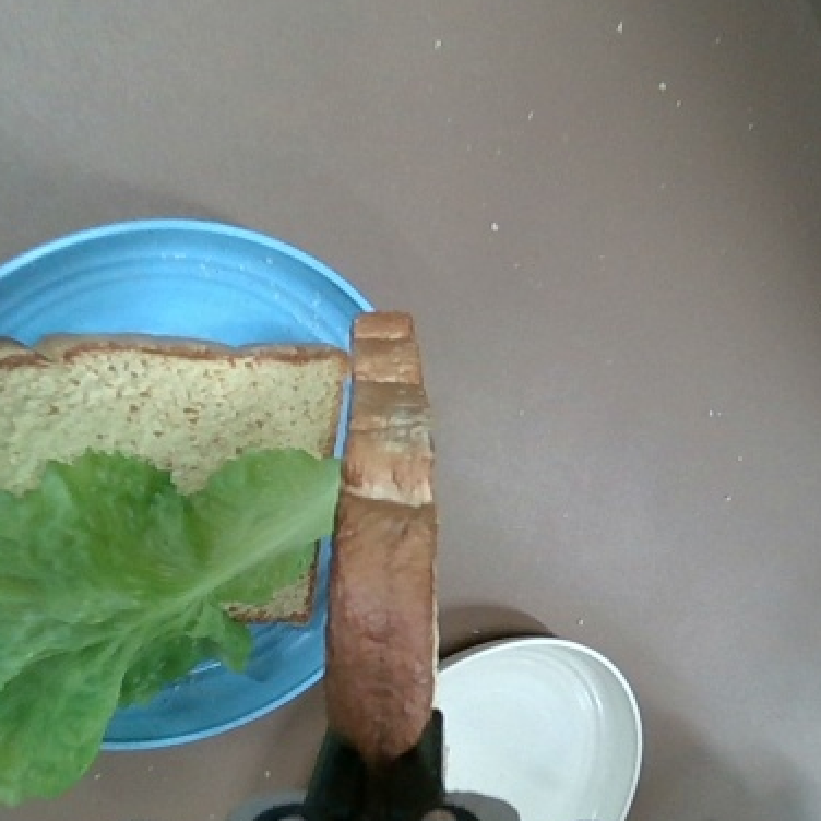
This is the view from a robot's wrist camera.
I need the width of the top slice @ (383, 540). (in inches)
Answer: 0.7 inches, roughly.
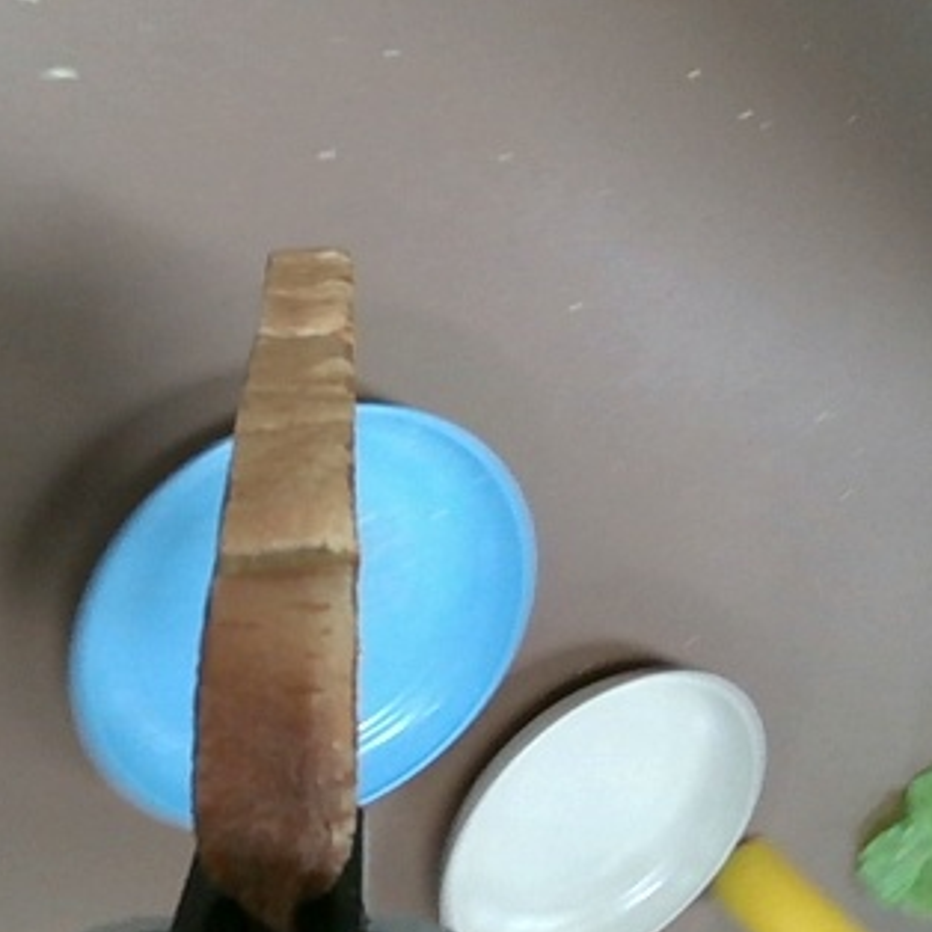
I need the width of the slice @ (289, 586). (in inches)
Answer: 0.7 inches, roughly.
